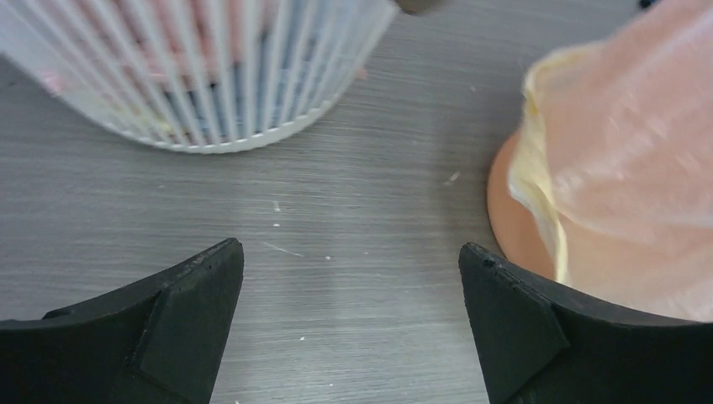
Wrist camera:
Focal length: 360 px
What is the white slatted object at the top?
Basket

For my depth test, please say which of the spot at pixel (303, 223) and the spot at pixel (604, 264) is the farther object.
the spot at pixel (303, 223)

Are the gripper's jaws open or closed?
The gripper's jaws are open.

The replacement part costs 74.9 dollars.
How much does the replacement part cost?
The replacement part costs 74.9 dollars.

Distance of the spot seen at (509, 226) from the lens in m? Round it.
0.35 meters

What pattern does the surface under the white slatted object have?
Grey wood grain

